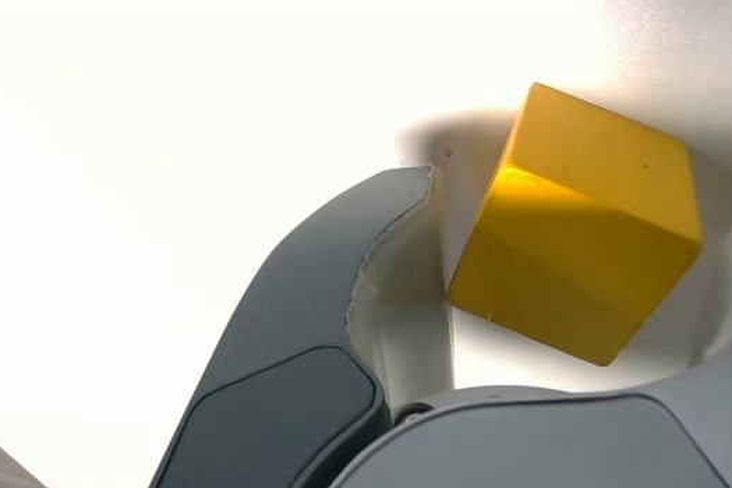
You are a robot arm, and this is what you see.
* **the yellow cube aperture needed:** 3.9cm
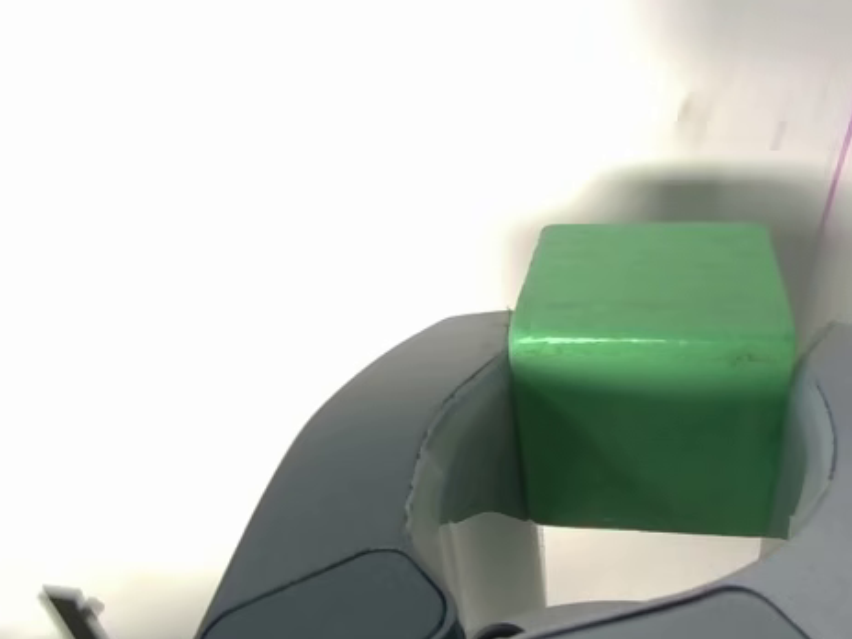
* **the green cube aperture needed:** 3.8cm
